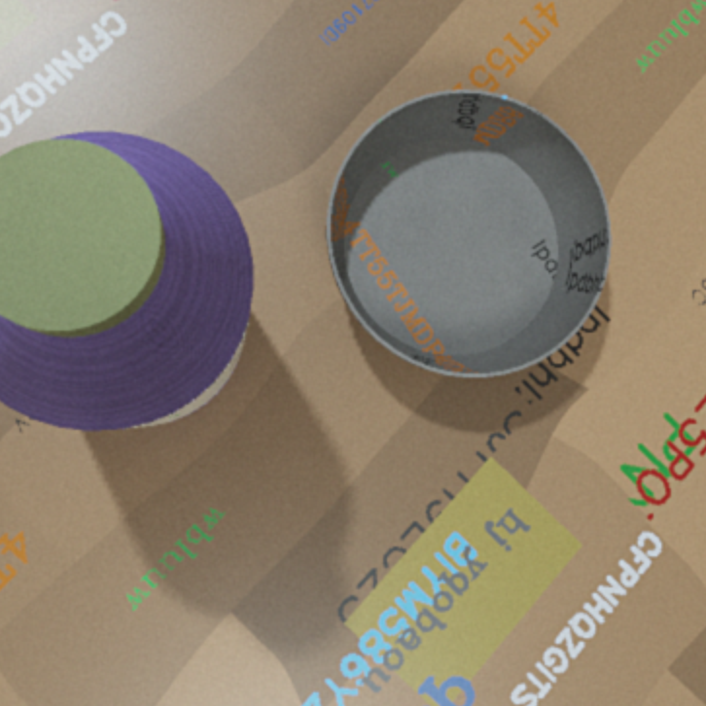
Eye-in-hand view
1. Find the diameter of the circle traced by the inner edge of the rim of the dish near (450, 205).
9 cm
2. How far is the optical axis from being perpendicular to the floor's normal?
83 deg
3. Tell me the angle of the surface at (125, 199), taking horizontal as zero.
0 deg
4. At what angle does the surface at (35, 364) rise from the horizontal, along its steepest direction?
63 deg
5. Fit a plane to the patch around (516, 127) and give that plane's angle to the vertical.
13 deg
